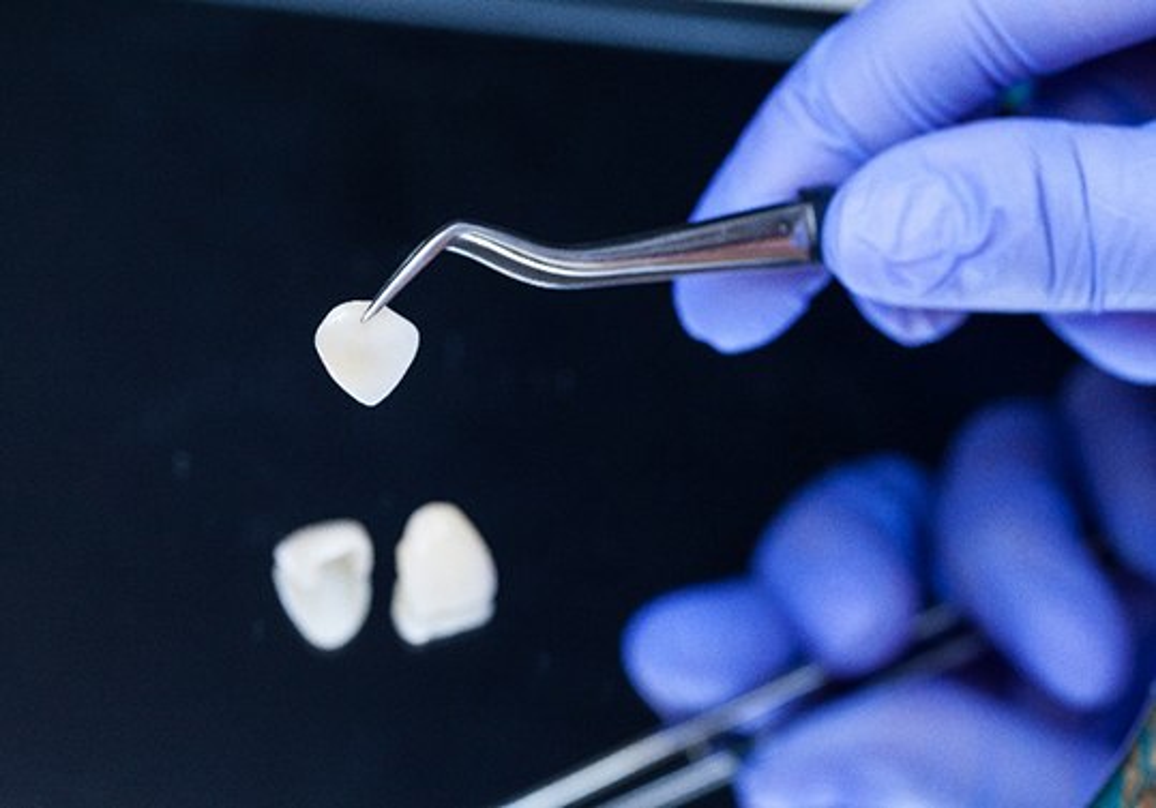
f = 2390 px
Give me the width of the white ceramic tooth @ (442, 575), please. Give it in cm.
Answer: 0.9 centimeters
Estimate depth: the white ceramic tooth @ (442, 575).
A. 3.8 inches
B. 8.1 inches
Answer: B
